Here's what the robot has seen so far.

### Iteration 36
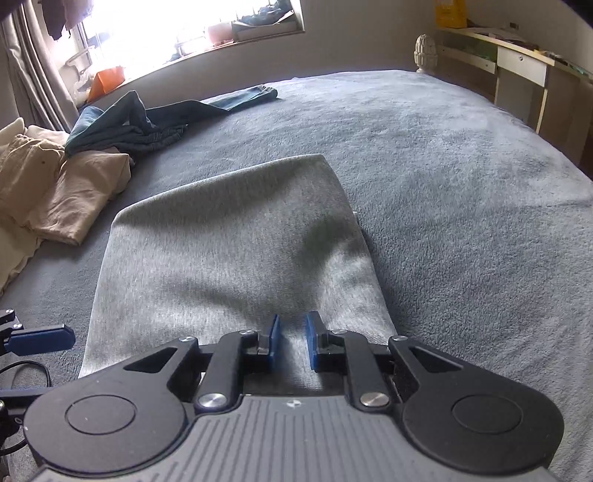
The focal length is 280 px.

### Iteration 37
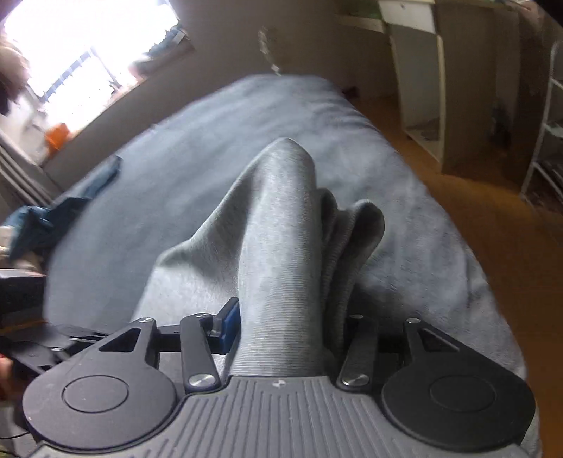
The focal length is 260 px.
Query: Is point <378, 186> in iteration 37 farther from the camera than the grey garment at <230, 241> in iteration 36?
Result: Yep
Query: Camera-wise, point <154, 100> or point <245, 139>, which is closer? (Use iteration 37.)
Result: point <245, 139>
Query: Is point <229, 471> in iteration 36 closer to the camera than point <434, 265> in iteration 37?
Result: Yep
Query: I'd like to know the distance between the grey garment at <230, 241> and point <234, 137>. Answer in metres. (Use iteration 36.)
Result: 0.338
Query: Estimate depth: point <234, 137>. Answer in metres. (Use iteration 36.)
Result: 0.449
